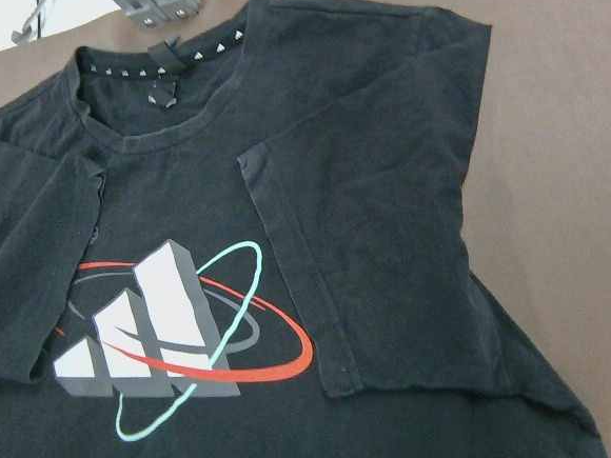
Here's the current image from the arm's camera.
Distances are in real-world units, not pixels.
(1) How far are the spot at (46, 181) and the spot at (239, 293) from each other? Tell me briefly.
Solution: approx 22.6 centimetres
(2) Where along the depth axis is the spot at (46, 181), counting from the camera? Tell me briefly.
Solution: Close to 44.1 centimetres.
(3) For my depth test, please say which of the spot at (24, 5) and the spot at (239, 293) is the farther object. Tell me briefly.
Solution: The spot at (24, 5) is deeper.
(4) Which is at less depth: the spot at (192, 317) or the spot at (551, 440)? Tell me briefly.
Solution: The spot at (551, 440) is closest.
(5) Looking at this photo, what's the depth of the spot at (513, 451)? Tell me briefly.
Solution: Estimated at 25.7 centimetres.
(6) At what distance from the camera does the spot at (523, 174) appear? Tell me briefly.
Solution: I'd say 29.2 centimetres.
